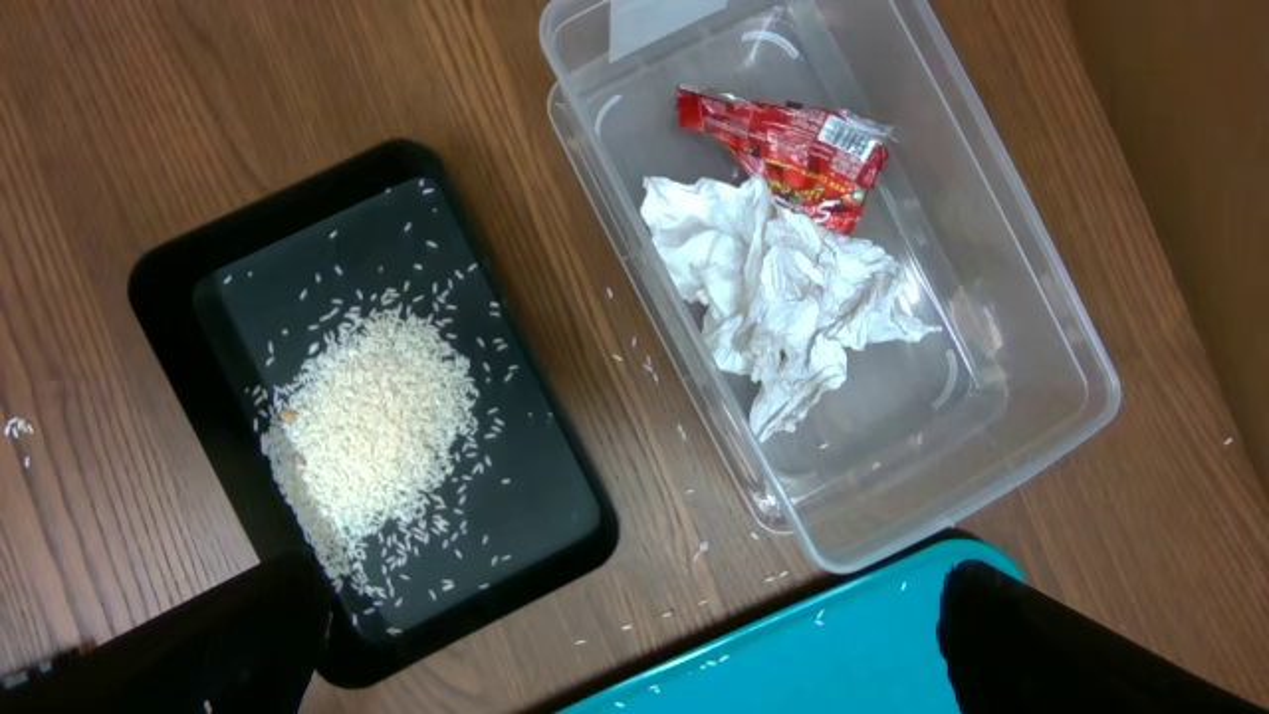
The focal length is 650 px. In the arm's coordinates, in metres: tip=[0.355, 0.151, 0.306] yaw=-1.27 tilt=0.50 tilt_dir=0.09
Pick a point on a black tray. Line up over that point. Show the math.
Black tray: pixel (219, 286)
Going straight down, the gripper lands at: (577, 430)
Error right in the image ~ -0.218 m
Error up in the image ~ 0.086 m
Image right, in the arm's axes = (cos(yaw), sin(yaw)) = (cos(-1.27), sin(-1.27)) = (0.296, -0.955)
Image up, in the arm's axes = (-sin(yaw), cos(yaw)) = (0.955, 0.296)
Move = error right * image right + error up * image up = -0.218 * (0.296, -0.955) + 0.086 * (0.955, 0.296) = (0.018, 0.234) m
Goal = tip + move = (0.355, 0.151) + (0.018, 0.234) = (0.373, 0.385) m
Length of the move = sqrt(0.018**2 + 0.234**2) = 0.235 m
Lined up before moving (within 0.02 m)? 0.235 >= 0.02, so no
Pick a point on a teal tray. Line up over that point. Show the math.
Teal tray: pixel (839, 655)
Going straight down, the gripper lands at: (577, 430)
Error right in the image ~ 0.171 m
Error up in the image ~ -0.144 m
Image right, in the arm's axes = (cos(yaw), sin(yaw)) = (cos(-1.27), sin(-1.27)) = (0.296, -0.955)
Image up, in the arm's axes = (-sin(yaw), cos(yaw)) = (0.955, 0.296)
Move = error right * image right + error up * image up = 0.171 * (0.296, -0.955) + (-0.144) * (0.955, 0.296) = (-0.087, -0.206) m
Goal = tip + move = (0.355, 0.151) + (-0.087, -0.206) = (0.268, -0.055) m
Length of the move = sqrt((-0.087)**2 + (-0.206)**2) = 0.224 m
Lined up before moving (within 0.02 m)? 0.224 >= 0.02, so no
